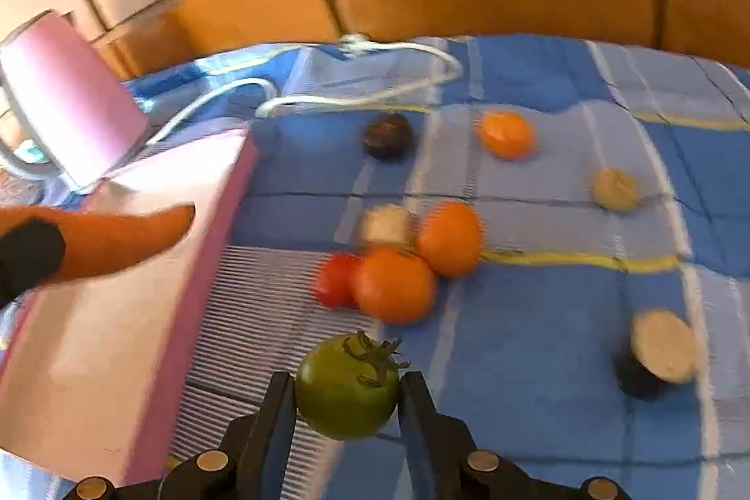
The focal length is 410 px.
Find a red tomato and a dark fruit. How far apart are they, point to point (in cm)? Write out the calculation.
Red tomato: at (335, 279), depth ≈ 21.0 cm
Dark fruit: at (387, 134), depth ≈ 28.4 cm
Offset across the image ≈ 11.0 cm
Depth offset = 28.4 - 21.0 = 7.4 cm
Straight-line distance = √(offset across the image² + depth offset²) = √(11.0² + 7.4²) = 13.3 cm
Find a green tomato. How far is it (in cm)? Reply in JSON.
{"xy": [346, 386], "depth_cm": 10.8}
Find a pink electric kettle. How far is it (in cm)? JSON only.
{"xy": [56, 110], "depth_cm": 35.9}
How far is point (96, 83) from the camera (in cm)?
38.2
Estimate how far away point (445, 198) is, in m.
0.252
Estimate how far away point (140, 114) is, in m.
0.454
